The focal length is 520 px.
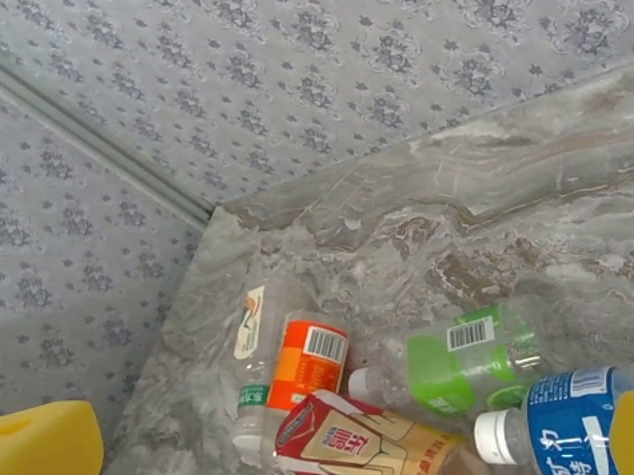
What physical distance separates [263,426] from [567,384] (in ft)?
0.843

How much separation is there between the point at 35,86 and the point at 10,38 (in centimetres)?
7.7

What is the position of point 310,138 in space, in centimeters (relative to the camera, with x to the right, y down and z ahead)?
(-0.8, -13.0, 68.3)

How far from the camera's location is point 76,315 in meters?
0.760

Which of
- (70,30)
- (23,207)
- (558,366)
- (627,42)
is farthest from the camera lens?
(23,207)

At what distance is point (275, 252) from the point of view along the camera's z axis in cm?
67.0

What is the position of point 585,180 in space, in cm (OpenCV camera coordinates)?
(21.7, -4.6, 40.6)

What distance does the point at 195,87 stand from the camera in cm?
66.1

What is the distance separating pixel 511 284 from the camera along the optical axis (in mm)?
404

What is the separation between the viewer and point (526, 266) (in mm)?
403

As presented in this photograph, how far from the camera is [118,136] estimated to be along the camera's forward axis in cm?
80.9

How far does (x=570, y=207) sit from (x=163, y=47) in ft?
1.580

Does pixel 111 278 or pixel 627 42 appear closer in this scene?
pixel 627 42

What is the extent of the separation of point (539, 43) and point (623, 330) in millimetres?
279

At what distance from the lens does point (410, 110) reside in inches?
23.12

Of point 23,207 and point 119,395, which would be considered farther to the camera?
point 119,395

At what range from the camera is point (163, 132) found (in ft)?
2.524

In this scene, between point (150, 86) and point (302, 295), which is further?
point (150, 86)

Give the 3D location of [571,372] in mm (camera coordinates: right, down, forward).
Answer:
(140, 75, 279)

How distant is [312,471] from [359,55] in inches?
15.74

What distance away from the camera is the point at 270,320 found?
1.663 feet

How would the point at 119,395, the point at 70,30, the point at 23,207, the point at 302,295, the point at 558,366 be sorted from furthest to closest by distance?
the point at 119,395 > the point at 23,207 > the point at 70,30 > the point at 302,295 > the point at 558,366

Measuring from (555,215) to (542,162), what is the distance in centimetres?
6.2
